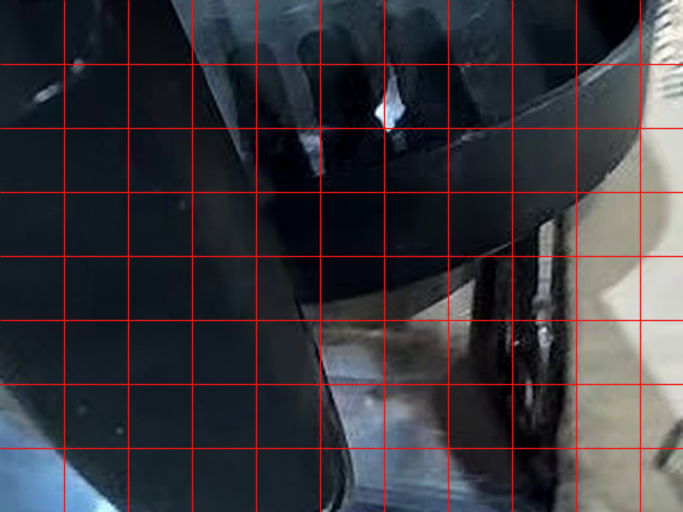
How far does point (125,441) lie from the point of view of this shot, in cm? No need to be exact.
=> 8
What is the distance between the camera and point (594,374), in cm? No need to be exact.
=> 14
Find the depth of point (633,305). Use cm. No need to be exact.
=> 14
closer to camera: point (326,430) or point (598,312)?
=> point (326,430)
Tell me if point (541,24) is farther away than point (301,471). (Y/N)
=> Y
